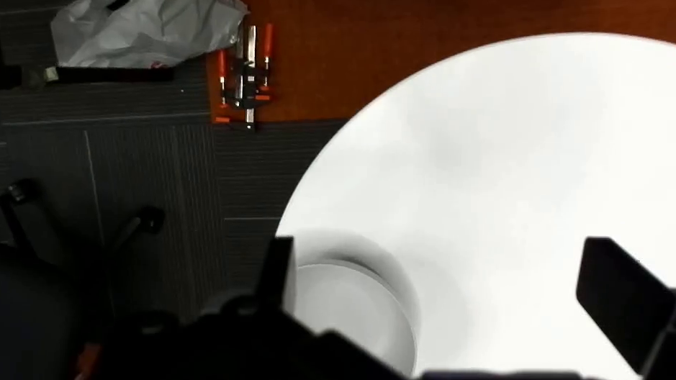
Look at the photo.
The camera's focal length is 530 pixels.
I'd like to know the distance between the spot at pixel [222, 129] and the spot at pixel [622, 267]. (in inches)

49.2 inches

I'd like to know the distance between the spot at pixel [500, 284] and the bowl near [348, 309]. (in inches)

6.2 inches

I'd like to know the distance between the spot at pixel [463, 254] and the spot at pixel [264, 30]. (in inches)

34.9 inches

